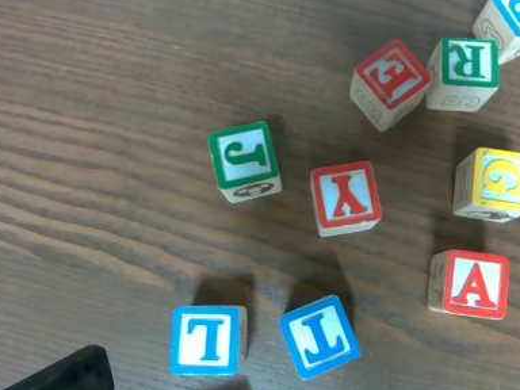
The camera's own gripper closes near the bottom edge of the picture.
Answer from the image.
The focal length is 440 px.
Operator: Relative to the gripper, how far over to the left or right is the yellow block?
Robot: right by 0.091 m
Operator: Give the along-axis distance from the fingertip plane to the yellow block.
Robot: 0.129 m
